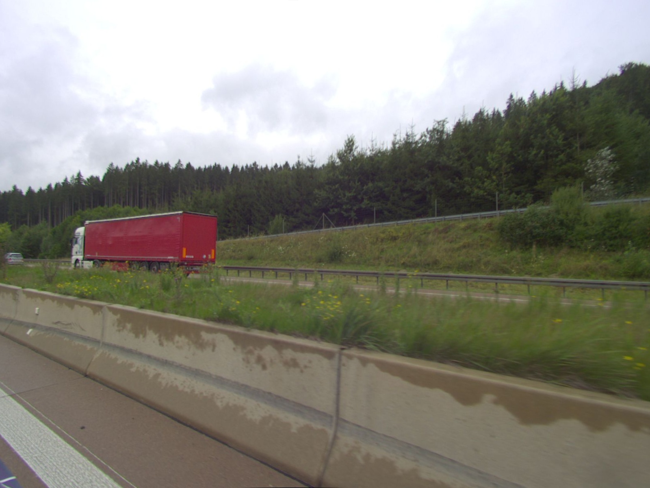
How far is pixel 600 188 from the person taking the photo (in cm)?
3107

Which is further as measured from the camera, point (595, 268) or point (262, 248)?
point (262, 248)

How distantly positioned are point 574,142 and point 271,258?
27.1m

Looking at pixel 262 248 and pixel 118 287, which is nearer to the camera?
pixel 118 287

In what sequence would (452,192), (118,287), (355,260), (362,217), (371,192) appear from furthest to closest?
1. (362,217)
2. (371,192)
3. (452,192)
4. (355,260)
5. (118,287)

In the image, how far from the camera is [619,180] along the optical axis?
34.3m

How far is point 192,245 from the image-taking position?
74.0ft

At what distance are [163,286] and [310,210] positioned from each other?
3918cm

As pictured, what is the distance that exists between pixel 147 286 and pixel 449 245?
24.5 metres

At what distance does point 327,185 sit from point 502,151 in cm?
1673

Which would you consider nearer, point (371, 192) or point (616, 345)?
point (616, 345)

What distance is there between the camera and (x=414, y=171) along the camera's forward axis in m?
41.6

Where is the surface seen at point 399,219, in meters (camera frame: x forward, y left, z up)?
(41.21, -7.34, 2.41)

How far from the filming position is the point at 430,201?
1578 inches

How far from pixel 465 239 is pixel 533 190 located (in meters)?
14.1

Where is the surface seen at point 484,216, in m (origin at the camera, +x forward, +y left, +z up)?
(31.29, -11.87, 2.01)

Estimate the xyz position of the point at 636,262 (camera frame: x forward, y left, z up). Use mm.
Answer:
(20664, -14944, -887)

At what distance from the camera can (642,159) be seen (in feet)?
123

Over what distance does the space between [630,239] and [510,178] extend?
14.6 meters

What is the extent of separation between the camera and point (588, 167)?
3150 cm

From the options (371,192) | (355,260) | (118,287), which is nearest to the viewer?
(118,287)

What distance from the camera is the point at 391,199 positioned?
41.5 metres

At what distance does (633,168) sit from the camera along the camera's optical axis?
125ft
